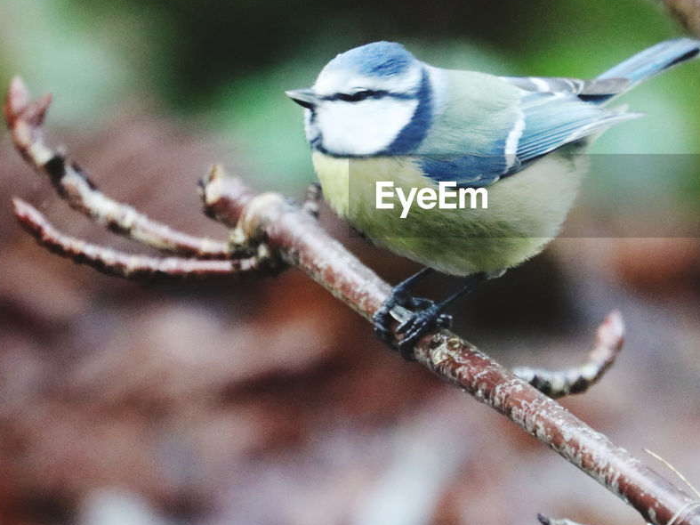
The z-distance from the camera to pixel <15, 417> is 43cm.
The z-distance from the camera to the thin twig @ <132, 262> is 28cm.
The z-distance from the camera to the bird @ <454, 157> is 31cm.
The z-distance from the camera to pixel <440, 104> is 31cm.
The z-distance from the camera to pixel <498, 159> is 32cm.
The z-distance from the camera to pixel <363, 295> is 28cm.
